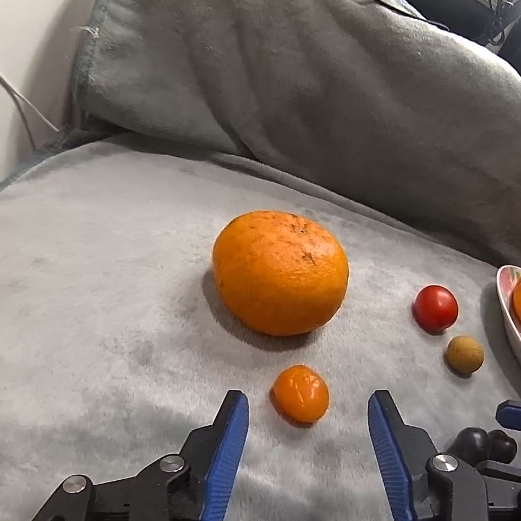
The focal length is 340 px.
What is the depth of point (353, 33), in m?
0.196
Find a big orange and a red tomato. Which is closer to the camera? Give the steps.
Big orange: pixel (280, 267), depth: about 15.2 cm
Red tomato: pixel (436, 310), depth: about 22.3 cm
Comparison: 15.2 < 22.3
Closer to the camera: big orange
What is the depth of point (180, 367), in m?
0.149
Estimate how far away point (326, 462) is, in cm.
14.5
